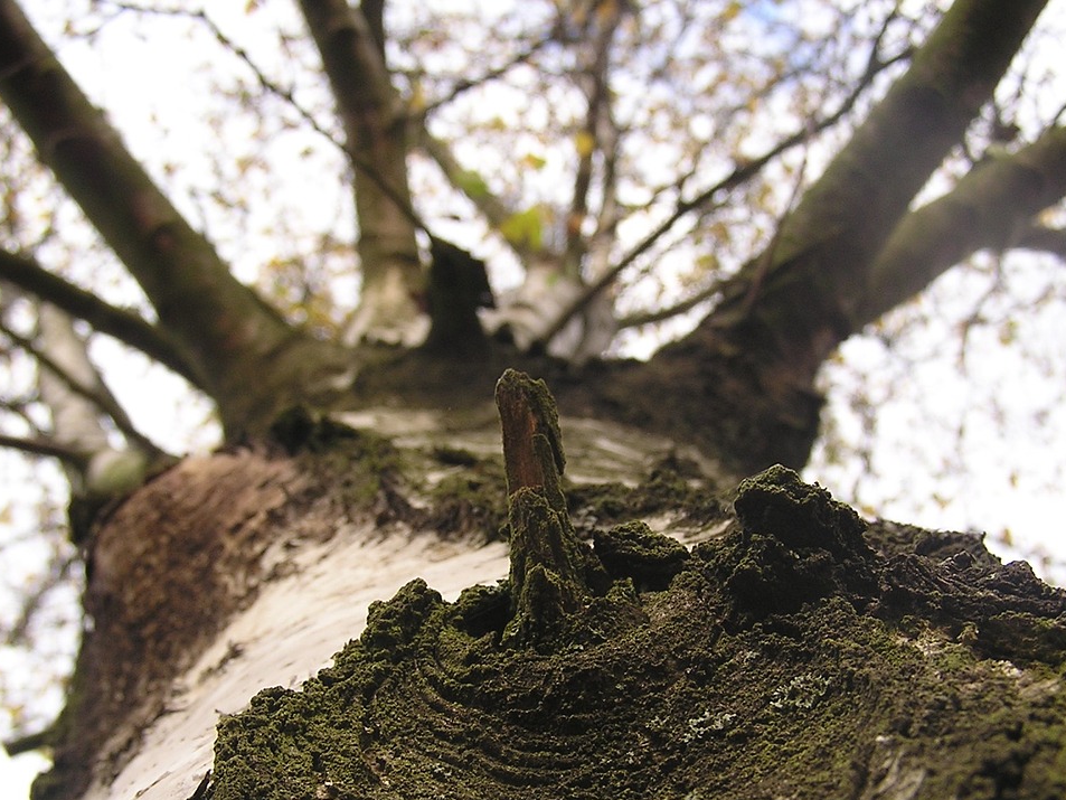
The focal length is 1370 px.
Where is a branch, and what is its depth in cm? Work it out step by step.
Location: (715, 195)
Endpoints: (537, 341), (901, 55)
Size in the image = √((901 - 537)² + (341 - 55)²) = 463 px
Actual size ≈ 45.0 cm
Distance from the camera = focal length · actual size / size in the image = 1370 · 45.0 / 463 = 133.2 cm
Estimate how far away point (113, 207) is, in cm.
142.2
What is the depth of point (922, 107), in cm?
133.4
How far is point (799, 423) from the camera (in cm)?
139.0
